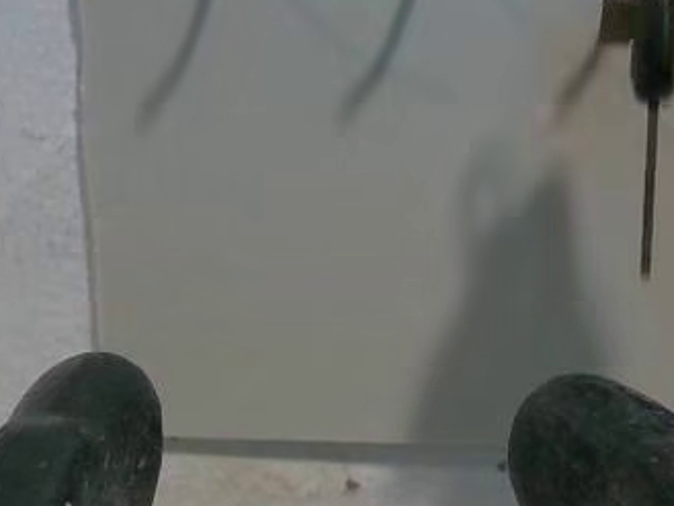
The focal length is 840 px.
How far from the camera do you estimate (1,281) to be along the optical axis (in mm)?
283

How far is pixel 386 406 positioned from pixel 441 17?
5.11 inches

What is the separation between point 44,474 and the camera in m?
0.067

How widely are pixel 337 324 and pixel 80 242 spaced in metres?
0.093

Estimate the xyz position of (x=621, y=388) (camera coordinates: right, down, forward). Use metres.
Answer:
(0.033, 0.016, 0.096)

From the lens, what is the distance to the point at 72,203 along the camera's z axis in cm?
27.6

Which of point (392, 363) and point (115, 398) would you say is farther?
point (392, 363)

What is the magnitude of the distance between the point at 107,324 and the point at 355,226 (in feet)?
0.309

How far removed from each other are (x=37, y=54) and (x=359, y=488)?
18.8 cm

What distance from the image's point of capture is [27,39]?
26.6 cm

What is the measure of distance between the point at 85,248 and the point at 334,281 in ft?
0.285

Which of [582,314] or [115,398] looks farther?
[582,314]

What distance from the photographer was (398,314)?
280 mm

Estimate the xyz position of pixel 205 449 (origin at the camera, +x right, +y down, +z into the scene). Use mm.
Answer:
(-48, 73, 296)

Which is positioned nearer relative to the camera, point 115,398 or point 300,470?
point 115,398

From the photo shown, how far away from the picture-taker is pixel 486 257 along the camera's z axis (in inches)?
10.80

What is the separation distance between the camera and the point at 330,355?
0.934 feet

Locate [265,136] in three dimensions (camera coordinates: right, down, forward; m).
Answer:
(-0.023, -0.037, 0.268)

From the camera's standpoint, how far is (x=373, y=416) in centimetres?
29.0

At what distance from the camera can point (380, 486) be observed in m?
0.299
